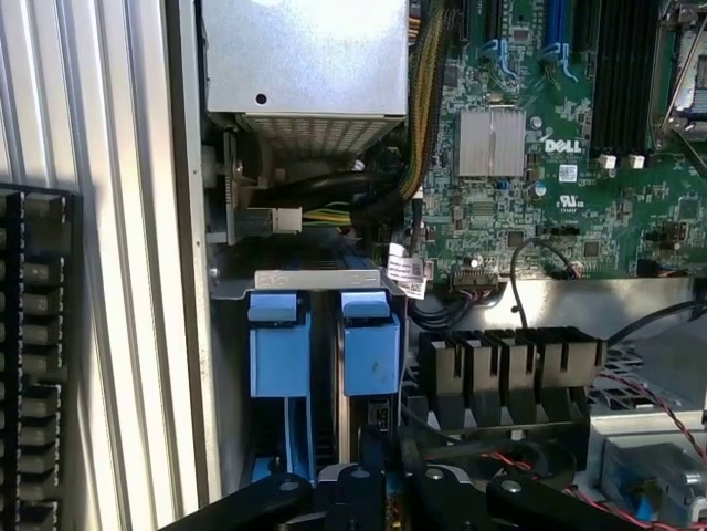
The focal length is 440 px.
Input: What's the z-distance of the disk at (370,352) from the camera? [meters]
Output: Somewhere near 0.158 meters.
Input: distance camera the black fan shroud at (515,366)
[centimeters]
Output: Its depth is about 23.2 centimeters.
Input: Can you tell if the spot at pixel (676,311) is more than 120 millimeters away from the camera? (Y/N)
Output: Y.
